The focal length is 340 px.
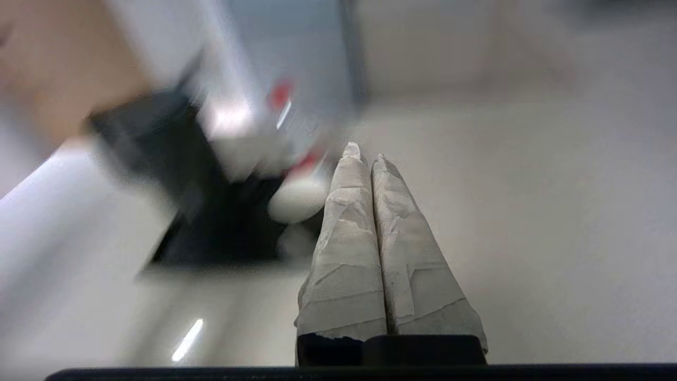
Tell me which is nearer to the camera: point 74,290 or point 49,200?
point 74,290

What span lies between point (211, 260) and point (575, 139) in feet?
2.249

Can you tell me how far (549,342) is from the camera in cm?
39.4

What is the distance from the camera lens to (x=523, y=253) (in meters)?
0.481

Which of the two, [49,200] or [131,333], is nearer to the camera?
[131,333]

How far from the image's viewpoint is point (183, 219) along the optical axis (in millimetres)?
557

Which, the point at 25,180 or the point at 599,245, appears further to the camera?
the point at 25,180

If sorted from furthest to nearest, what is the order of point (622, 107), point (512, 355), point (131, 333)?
point (622, 107), point (131, 333), point (512, 355)

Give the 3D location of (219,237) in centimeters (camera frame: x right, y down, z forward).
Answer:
(-21.2, 7.9, 60.3)

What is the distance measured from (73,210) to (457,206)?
79.6cm

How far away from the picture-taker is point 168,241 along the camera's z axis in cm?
61.8

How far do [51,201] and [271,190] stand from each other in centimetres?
53.8

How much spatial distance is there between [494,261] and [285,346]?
30.7 centimetres

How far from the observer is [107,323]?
1.667 ft

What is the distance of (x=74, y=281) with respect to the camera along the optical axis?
1.909 feet

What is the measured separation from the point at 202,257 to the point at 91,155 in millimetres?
588

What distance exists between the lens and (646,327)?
0.389 metres

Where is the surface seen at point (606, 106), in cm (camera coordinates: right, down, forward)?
(53.7, -17.4, 68.3)

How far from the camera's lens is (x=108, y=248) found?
63.2 cm

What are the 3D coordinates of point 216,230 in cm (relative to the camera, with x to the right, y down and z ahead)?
(-21.2, 6.5, 59.0)

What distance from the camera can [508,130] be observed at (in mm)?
688

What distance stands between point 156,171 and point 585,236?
621 millimetres

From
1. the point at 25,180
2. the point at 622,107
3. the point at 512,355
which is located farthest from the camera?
the point at 25,180
